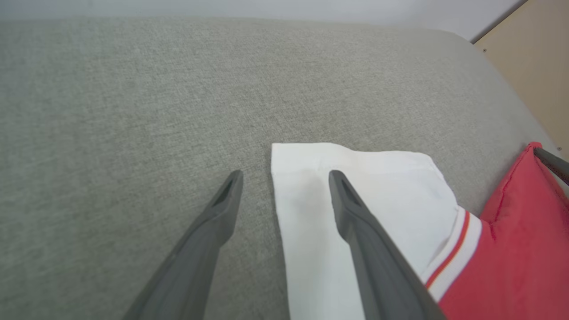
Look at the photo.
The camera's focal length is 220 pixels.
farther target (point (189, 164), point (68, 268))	Point (189, 164).
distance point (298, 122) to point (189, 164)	0.073 meters.
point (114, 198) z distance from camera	0.084 meters.
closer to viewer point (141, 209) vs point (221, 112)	Point (141, 209).
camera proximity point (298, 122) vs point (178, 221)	Point (178, 221).
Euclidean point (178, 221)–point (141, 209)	0.015 meters.
